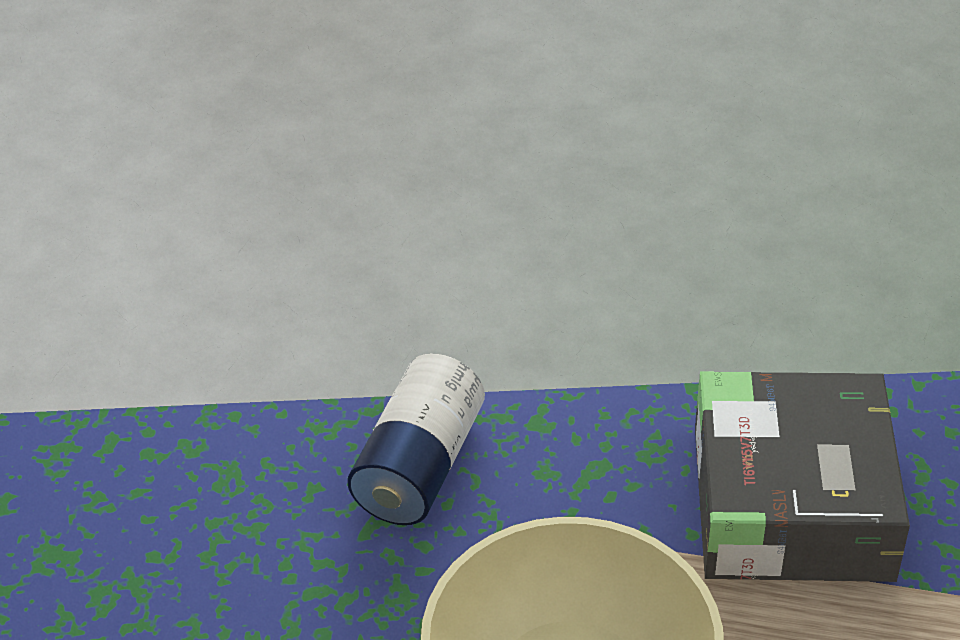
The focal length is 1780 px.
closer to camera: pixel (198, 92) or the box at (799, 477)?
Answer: the box at (799, 477)
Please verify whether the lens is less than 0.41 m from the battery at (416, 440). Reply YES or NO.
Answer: NO
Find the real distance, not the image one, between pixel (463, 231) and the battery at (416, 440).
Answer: approximately 1.4 m
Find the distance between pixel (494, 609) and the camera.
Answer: approximately 0.6 m
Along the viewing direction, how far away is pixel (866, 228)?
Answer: approximately 2.0 m
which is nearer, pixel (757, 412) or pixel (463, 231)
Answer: pixel (757, 412)
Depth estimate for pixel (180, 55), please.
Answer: approximately 2.3 m
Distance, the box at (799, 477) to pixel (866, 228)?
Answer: approximately 1.4 m
